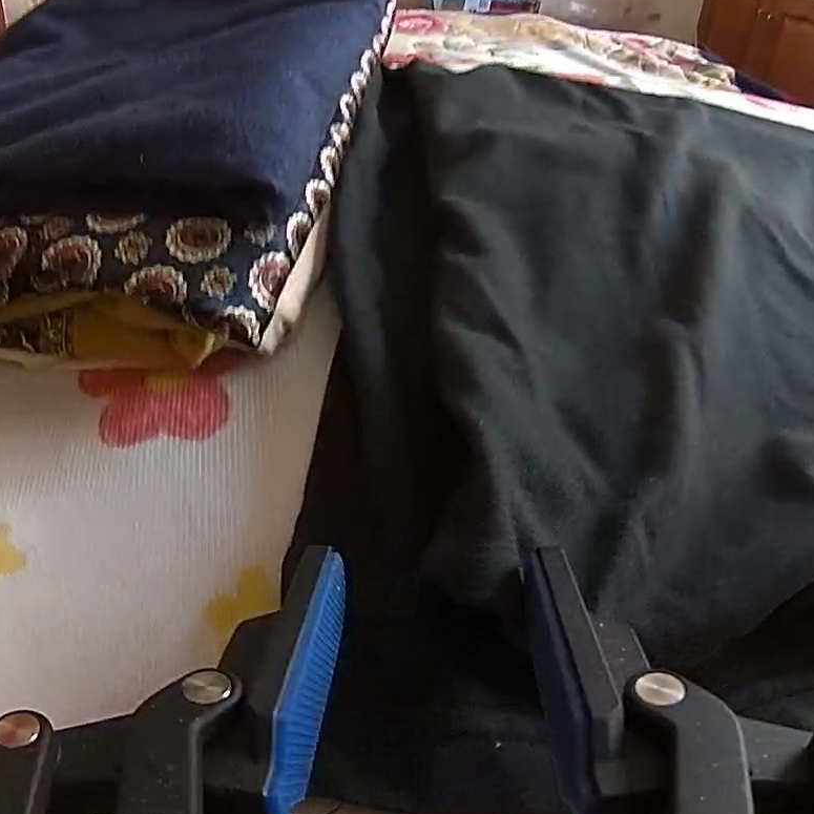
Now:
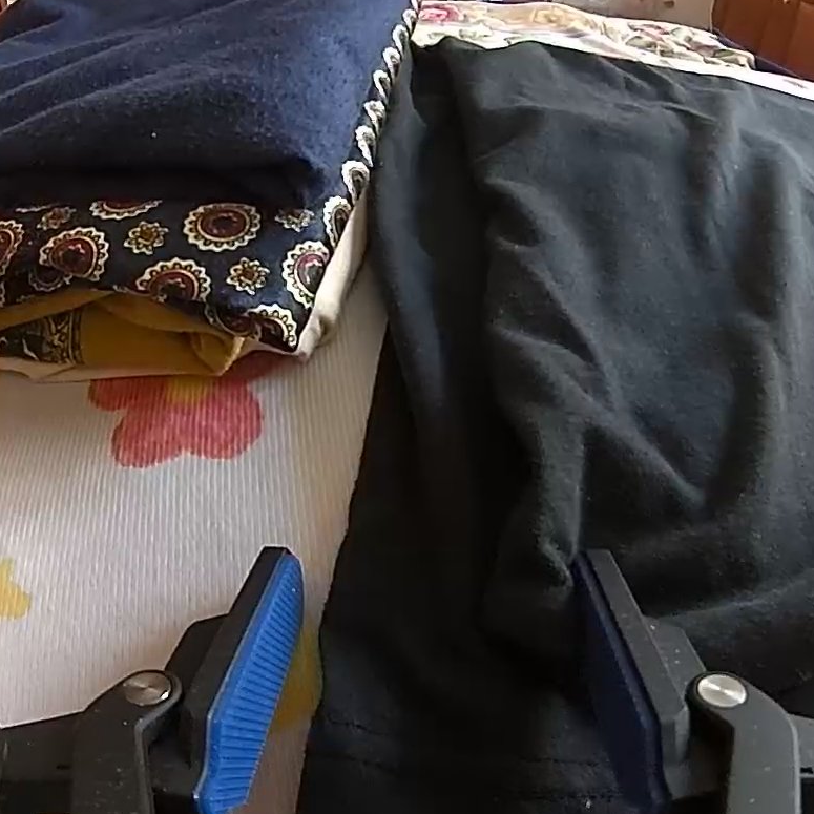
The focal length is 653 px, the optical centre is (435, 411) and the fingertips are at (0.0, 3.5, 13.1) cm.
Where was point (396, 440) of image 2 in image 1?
[344, 428]
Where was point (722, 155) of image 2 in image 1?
[665, 175]
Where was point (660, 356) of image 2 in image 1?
[583, 357]
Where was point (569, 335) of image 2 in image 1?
[504, 338]
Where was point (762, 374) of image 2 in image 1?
[676, 374]
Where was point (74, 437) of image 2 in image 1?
[64, 420]
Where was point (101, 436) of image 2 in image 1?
[89, 419]
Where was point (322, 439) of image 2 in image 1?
[282, 426]
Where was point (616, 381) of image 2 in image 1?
[541, 379]
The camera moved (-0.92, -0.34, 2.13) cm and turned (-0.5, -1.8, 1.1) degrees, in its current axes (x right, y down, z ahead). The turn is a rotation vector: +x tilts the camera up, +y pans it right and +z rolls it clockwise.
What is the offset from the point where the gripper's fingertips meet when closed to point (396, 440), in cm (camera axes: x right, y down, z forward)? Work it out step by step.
Match in image 1: (344, 428)
Lens distortion: small
With the camera's turn undone = (344, 428) rotated by (0.5, 1.8, -1.1) degrees = (365, 424)
Shift in x = 365 − 396 = -31 px
Pixels from centre = 365 − 435 = -70 px
Depth = (focal length × move right − pixels from centre × move ahead) ÷ shift = (653 × (-0.92) − (-70) × 2.13) ÷ (-31) = (-600.76 − (-149.1)) ÷ (-31) = -451.66 ÷ (-31) = 14.6 cm
Right of the camera = (x − centre x) × depth ÷ focal length = (396 − 435) × 14.6 ÷ 653 = -0.9 cm
Down from the camera = (y − centre y) × depth ÷ focal length = (440 − 411) × 14.6 ÷ 653 = 0.6 cm
From the fingertips = (right, down, depth) − fingertips = (-0.9, 0.6, 14.6) − (0.0, 3.5, 13.1) = (-0.9, -2.9, 1.5) cm
Would the fingertips close on that exact spot? no
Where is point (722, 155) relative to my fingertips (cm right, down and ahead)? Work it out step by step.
Match in image 1: (665, 175)
Lens distortion: too large to triangulate
Depth ≈ 20.7 cm
Right of the camera ≈ 10.4 cm
Down from the camera ≈ -9.3 cm
From the fingertips = (right, down, depth) − fingertips = (10.4, -9.3, 20.7) − (0.0, 3.5, 13.1) = (10.4, -12.8, 7.6) cm
Would the fingertips close on that exact spot? no
